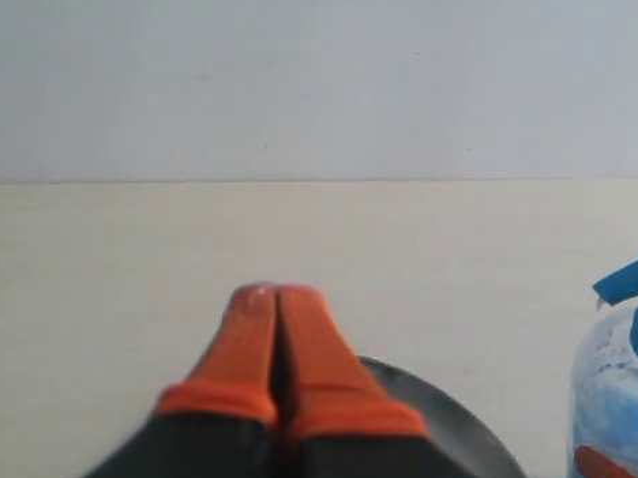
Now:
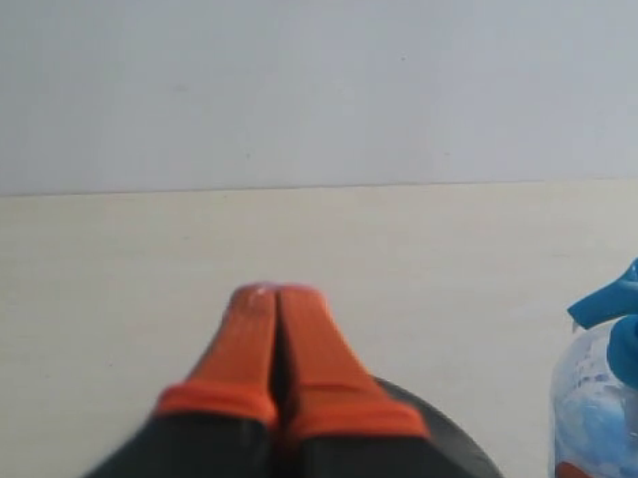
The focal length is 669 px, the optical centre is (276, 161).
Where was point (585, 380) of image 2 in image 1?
[607, 367]
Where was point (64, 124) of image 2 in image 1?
[85, 110]
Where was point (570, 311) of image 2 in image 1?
[595, 287]
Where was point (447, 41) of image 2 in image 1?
[467, 35]
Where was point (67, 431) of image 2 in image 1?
[84, 408]
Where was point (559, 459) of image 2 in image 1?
[579, 444]
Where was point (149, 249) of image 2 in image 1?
[166, 236]
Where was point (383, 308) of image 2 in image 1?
[399, 299]
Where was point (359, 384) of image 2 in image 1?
on the gripper
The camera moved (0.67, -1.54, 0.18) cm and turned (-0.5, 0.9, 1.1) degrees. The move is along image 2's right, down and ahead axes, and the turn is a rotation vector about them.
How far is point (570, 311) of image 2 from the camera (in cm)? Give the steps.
Same point in image 1: (595, 287)
Lens distortion: small
With the camera's turn undone = (595, 287) rotated by (0.5, -0.9, -1.1) degrees = (584, 274)
Disparity in y = 274 - 311 = -37 px
Pixels from centre = 274 - 161 = 113 px
Depth = (focal length * move down - pixels from centre * move ahead) / disparity = (669 * (-1.54) - 113 * 0.18) / (-37) = (-1030.26 - 20.34) / (-37) = -1050.6 / (-37) = 28.4 cm
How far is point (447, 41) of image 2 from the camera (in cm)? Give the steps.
Same point in image 1: (467, 35)
Lens distortion: small
With the camera's turn undone = (467, 35) rotated by (0.5, -0.9, -1.1) degrees = (454, 26)
Disparity in y = 26 - 41 = -15 px
Pixels from centre = 26 - 161 = -135 px
Depth = (focal length * move down - pixels from centre * move ahead) / disparity = (669 * (-1.54) - (-135) * 0.18) / (-15) = (-1030.26 - (-24.3)) / (-15) = -1005.96 / (-15) = 67.1 cm
